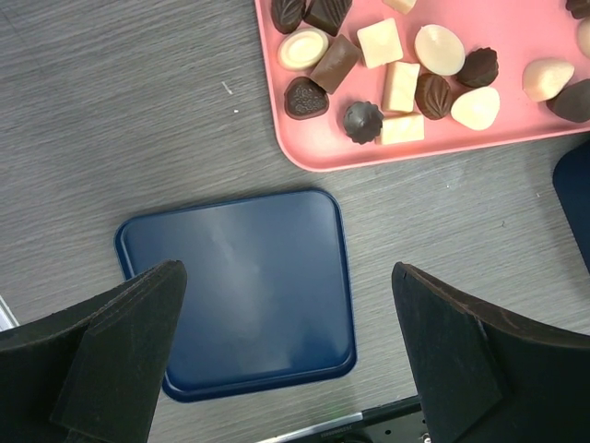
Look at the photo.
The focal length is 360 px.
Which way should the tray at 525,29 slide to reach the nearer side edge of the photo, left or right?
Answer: Right.
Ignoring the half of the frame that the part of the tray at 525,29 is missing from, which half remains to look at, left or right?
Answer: Right.
